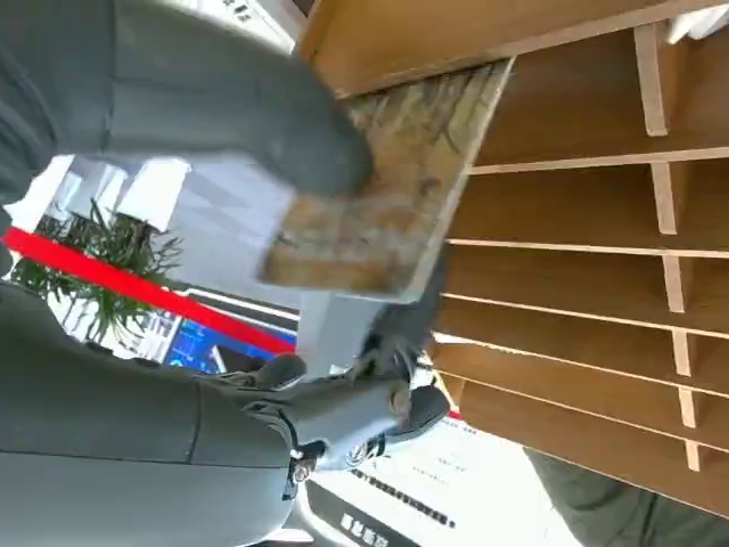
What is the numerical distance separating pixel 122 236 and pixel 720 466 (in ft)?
9.89

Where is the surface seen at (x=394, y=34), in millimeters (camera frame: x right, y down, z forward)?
(8, -65, 135)

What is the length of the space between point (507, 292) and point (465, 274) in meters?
0.02

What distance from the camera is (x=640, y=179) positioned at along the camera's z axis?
127 mm

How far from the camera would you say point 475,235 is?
14.8cm

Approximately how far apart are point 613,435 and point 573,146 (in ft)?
0.44

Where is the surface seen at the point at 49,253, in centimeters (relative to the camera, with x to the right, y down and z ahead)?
(-66.9, -4.3, 101.3)

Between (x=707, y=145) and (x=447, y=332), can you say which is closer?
(x=707, y=145)

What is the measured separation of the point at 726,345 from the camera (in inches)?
5.62

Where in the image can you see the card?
(391, 181)

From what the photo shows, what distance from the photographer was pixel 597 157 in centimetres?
10.9

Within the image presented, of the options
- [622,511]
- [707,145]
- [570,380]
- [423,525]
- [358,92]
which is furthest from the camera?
[423,525]

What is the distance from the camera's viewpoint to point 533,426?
0.700 feet

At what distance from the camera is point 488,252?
17.5 cm

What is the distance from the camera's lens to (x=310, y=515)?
6.06m

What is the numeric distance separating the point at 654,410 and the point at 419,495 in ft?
18.60

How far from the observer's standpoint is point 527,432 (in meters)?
0.21

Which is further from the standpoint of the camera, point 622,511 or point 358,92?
point 622,511
